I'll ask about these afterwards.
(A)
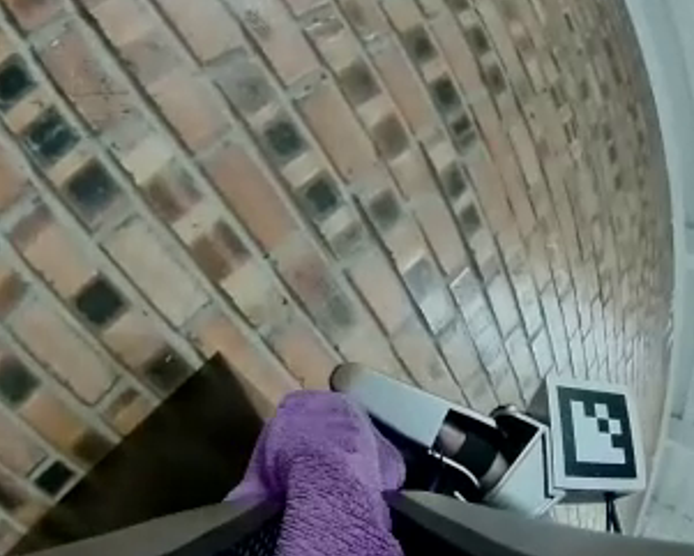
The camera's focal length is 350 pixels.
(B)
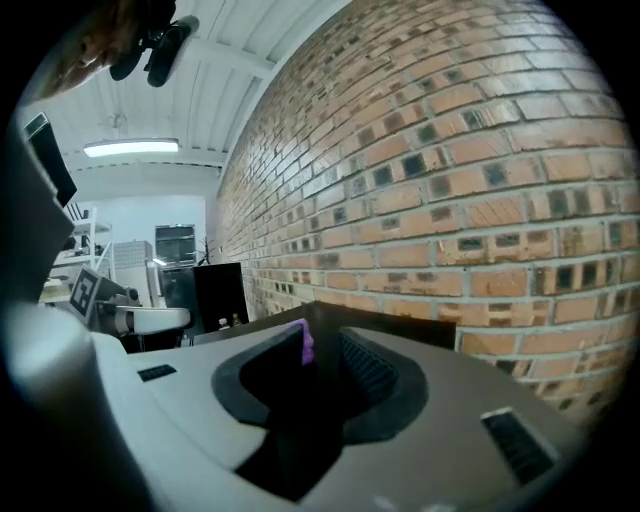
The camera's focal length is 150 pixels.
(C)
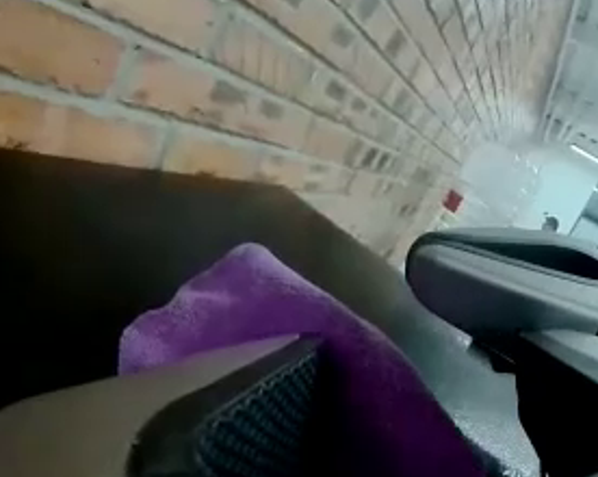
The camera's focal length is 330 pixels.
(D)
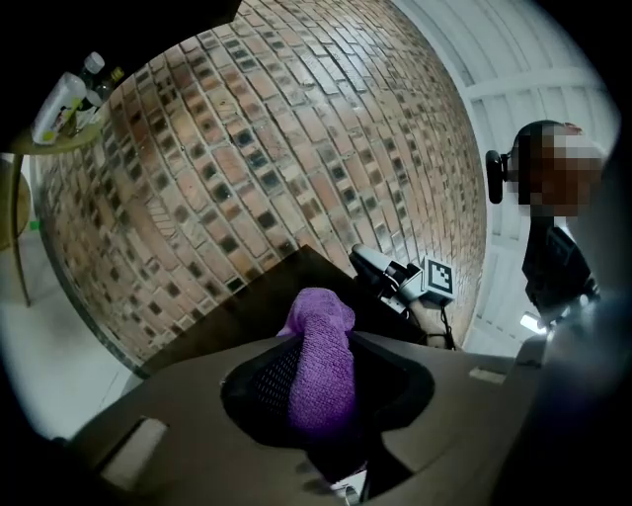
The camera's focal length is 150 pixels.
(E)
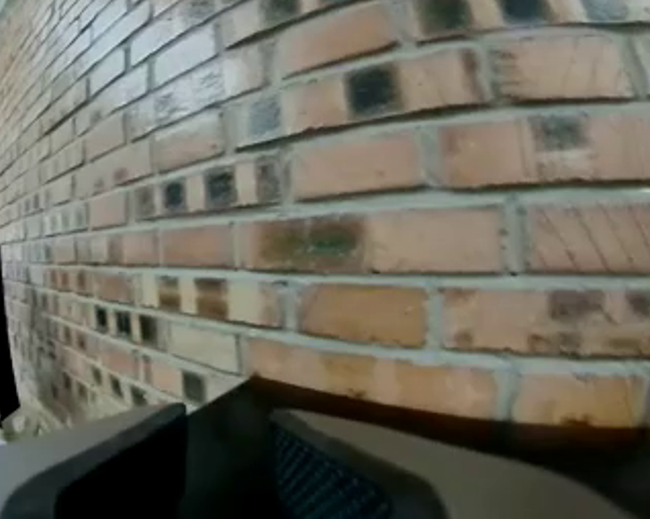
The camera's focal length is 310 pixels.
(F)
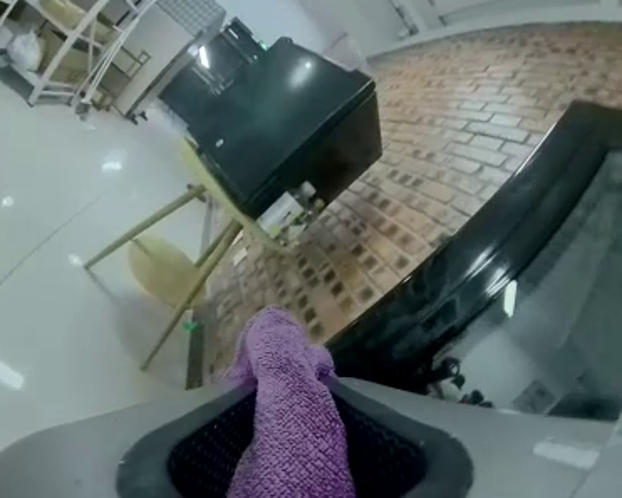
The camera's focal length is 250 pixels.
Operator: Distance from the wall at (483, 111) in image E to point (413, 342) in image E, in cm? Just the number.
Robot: 18.5
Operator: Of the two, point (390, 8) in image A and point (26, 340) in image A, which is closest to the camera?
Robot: point (26, 340) in image A
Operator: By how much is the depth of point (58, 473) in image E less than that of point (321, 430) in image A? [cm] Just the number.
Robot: 5.9
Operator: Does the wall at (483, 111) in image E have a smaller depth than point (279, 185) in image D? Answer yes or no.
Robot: Yes
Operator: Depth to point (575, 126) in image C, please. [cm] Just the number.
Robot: 264.7
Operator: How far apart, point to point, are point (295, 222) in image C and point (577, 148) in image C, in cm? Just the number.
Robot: 397.9
